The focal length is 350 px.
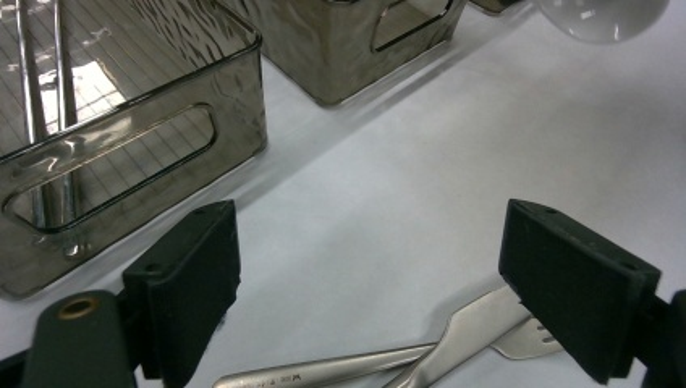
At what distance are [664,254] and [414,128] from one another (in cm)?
16.7

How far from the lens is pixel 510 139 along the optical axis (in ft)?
0.803

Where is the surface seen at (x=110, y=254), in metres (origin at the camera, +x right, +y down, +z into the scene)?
(-0.117, 0.030, 0.175)

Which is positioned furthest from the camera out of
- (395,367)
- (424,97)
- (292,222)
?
(424,97)

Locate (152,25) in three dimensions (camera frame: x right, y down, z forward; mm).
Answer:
(-140, -125, 257)

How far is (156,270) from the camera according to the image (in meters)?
0.066

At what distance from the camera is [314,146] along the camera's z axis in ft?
0.738

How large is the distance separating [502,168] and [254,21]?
196 mm

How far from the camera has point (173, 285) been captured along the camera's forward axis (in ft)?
0.213

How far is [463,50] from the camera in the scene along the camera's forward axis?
0.293 m

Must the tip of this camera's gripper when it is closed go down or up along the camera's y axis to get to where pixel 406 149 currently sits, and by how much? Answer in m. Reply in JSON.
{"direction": "up", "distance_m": 0.037}

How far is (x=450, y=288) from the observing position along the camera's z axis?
18.5cm

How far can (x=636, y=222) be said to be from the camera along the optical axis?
21.9cm

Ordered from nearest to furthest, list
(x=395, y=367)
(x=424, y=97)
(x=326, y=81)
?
(x=395, y=367) → (x=326, y=81) → (x=424, y=97)

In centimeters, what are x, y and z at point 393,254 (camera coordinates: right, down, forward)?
(2.8, 3.3, 19.2)

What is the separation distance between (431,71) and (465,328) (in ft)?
0.632

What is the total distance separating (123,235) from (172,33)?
0.143 metres

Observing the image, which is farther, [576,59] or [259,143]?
[576,59]

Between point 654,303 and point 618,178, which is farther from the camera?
point 618,178

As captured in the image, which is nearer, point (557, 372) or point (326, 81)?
point (557, 372)

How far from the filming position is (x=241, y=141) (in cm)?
19.4

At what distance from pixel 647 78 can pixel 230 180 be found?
0.352 meters

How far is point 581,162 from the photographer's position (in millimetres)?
241

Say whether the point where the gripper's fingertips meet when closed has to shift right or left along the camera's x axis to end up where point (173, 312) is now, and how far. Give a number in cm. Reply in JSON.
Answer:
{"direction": "left", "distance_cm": 4.1}

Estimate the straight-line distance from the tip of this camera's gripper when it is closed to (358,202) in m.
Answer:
0.093

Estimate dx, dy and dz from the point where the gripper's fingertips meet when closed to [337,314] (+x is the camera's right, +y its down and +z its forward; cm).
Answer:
(-1.2, 5.1, 5.9)

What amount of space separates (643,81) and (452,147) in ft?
0.660
